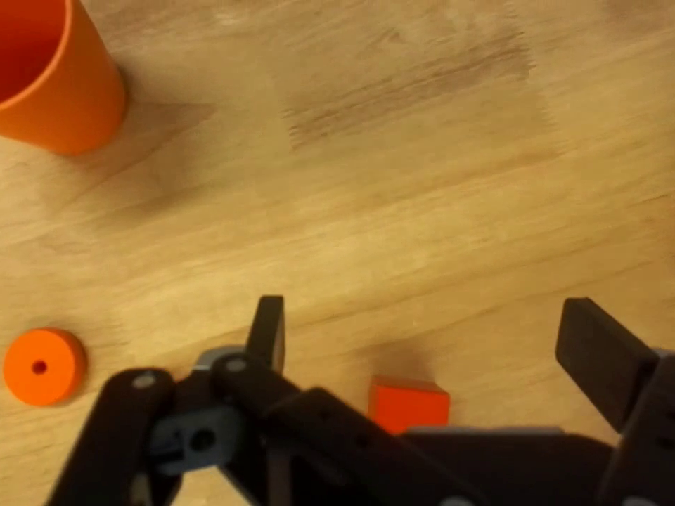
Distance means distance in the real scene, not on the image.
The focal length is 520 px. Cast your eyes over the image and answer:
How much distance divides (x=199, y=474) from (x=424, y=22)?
25.9 cm

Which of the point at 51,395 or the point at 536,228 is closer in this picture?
the point at 51,395

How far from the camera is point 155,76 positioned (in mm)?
269

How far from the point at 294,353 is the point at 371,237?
71 mm

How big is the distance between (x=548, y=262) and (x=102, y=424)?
231 millimetres

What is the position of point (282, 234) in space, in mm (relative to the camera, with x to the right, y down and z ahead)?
(-28, -10, 263)

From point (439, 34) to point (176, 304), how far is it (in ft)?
0.647

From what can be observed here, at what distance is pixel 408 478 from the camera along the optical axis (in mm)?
74

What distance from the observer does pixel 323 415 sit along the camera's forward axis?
3.57 inches

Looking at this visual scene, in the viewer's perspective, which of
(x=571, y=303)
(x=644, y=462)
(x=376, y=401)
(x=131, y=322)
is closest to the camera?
(x=644, y=462)

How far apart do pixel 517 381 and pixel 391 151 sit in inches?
5.24

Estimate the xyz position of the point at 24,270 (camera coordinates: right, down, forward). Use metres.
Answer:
(-0.159, 0.009, 0.257)

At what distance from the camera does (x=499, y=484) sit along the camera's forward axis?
0.276ft

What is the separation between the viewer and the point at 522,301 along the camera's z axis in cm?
26.4

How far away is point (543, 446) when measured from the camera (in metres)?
0.093

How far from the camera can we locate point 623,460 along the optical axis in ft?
0.258

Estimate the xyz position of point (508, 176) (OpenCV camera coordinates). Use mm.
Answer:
(89, -40, 270)

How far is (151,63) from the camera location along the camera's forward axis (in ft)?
0.883

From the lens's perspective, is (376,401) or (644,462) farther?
(376,401)

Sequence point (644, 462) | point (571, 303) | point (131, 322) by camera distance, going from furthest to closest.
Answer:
point (131, 322), point (571, 303), point (644, 462)

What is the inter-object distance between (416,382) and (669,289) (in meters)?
0.139

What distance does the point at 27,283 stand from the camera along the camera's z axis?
0.843 ft
